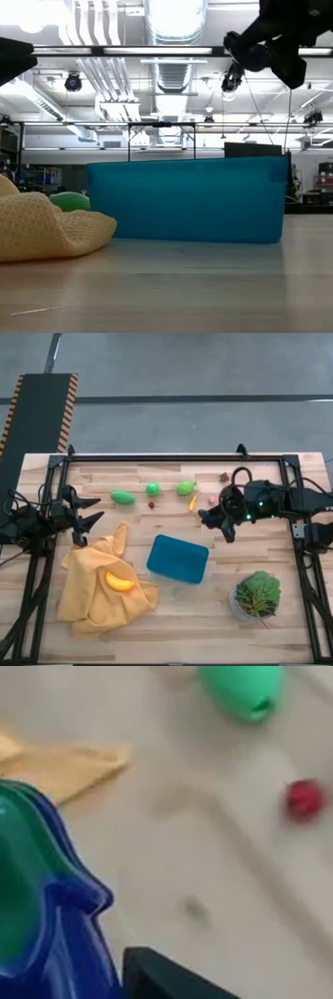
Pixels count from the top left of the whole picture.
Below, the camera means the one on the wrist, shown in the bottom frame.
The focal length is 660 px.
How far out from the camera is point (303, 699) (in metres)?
0.446

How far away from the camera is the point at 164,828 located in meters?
0.406

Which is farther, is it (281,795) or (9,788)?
(281,795)

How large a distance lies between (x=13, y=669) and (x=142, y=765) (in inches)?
6.91

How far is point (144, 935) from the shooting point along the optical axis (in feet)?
1.192

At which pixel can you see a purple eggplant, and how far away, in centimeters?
[19,988], 8.3 centimeters

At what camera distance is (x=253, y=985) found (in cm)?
33.5

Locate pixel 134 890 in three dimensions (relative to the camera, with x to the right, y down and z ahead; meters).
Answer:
(-0.019, 0.033, 0.382)

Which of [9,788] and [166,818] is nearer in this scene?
[9,788]

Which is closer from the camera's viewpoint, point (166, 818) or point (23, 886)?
point (23, 886)

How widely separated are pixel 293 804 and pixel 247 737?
2.68 inches

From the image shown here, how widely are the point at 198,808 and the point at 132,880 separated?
0.061 meters

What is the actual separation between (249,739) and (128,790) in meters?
0.079

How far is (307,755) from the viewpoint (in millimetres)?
417

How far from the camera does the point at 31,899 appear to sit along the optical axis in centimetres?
8.7

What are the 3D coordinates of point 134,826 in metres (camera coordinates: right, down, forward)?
(-0.021, -0.004, 0.411)

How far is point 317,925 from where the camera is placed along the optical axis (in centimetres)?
34.9

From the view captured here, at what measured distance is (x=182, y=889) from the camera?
0.377m
